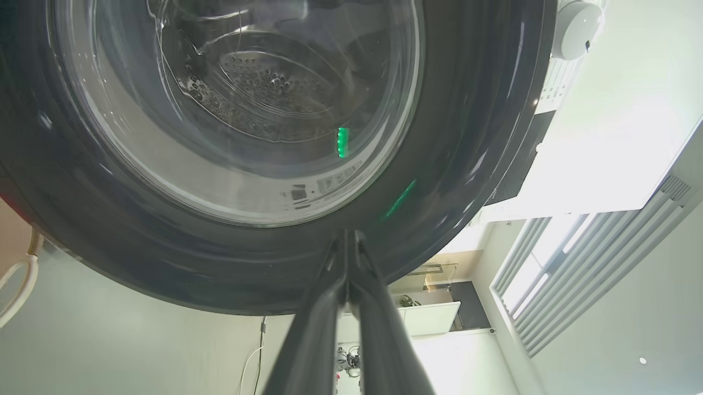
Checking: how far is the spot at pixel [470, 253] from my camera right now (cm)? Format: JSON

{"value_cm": 325.7}

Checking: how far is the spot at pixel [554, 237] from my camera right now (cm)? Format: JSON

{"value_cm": 217.8}

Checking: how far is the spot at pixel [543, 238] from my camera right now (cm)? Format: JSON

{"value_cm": 231.7}

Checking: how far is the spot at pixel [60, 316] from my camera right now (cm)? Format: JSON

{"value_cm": 42.9}

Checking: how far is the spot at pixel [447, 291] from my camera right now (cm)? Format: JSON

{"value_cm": 356.4}

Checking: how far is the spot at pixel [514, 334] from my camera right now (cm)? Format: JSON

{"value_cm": 269.3}

